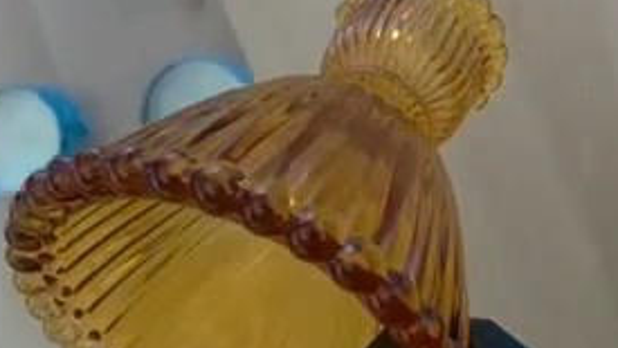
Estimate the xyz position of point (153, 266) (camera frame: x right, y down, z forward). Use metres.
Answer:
(-0.026, 0.016, 0.127)

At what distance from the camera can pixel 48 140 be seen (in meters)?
0.387

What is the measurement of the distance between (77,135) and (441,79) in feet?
0.985

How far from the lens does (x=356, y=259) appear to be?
8.0 cm

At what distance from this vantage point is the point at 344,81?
12.5 cm

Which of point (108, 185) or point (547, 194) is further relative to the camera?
point (547, 194)

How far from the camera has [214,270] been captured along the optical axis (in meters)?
0.132

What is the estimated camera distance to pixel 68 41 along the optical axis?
423 millimetres

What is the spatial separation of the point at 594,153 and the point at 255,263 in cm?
12.2

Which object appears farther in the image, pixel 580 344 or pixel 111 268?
pixel 580 344

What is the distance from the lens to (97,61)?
418mm

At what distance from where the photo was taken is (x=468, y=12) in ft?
0.469

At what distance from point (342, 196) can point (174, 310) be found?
0.053 meters

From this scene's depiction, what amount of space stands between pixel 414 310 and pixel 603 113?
154 mm

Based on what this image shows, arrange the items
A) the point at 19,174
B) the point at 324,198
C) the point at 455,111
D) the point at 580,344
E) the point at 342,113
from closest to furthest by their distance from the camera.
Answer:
the point at 324,198 → the point at 342,113 → the point at 455,111 → the point at 580,344 → the point at 19,174

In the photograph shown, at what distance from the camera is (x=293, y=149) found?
0.094 metres

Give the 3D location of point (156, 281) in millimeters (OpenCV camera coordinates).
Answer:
(-26, 19, 127)
